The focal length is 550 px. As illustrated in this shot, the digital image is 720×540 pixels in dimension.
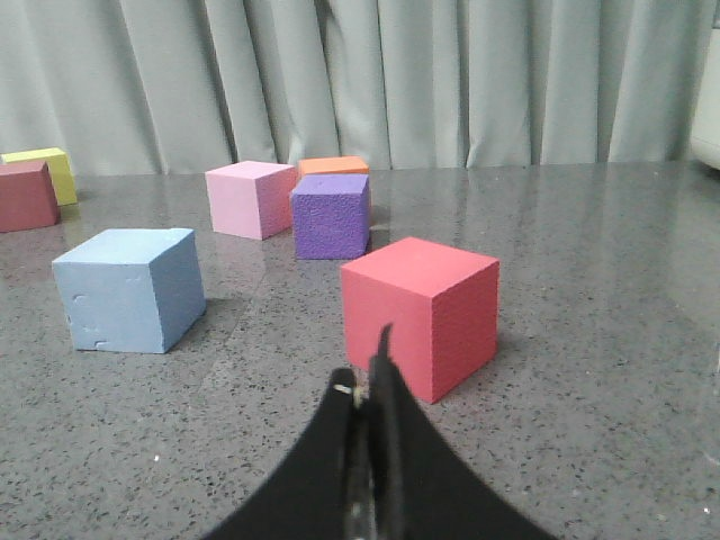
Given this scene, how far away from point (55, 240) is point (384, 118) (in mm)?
426

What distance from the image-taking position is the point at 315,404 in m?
0.283

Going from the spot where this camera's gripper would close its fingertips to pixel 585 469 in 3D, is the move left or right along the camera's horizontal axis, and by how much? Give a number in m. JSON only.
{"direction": "right", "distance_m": 0.093}

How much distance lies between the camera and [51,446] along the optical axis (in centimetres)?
26.4

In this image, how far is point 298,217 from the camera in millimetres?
457

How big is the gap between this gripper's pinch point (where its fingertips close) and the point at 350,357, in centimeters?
20.0

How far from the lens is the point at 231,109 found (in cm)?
75.3

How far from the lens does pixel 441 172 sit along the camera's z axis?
74.0 cm

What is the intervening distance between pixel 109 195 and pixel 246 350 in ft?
1.493

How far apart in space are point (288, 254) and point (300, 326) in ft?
0.431

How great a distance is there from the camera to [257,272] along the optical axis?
17.61 inches

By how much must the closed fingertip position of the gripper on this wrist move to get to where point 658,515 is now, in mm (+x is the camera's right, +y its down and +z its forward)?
(111, 65, 94)

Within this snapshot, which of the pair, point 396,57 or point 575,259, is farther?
point 396,57

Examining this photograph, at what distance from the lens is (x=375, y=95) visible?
736 mm

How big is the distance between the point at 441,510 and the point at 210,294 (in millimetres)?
369

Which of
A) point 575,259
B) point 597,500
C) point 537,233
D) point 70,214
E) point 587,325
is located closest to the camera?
point 597,500

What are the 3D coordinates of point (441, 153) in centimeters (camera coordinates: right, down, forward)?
(11.7, -14.3, 76.5)

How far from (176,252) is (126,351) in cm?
6.7

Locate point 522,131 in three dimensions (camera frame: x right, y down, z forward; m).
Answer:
(0.220, -0.167, 0.737)

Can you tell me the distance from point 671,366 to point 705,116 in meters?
0.454

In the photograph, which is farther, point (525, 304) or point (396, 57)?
point (396, 57)

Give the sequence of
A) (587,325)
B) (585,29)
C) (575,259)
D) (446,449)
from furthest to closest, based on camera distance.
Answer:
1. (585,29)
2. (575,259)
3. (587,325)
4. (446,449)

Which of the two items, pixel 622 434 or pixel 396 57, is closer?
pixel 622 434

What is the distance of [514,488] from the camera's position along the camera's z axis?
0.740 feet

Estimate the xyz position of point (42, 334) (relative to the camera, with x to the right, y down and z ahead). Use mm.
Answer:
(-208, 51, 370)

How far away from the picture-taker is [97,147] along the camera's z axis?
79.9cm

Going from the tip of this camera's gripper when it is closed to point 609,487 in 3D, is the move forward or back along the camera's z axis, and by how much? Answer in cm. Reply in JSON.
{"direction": "forward", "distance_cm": 10.8}
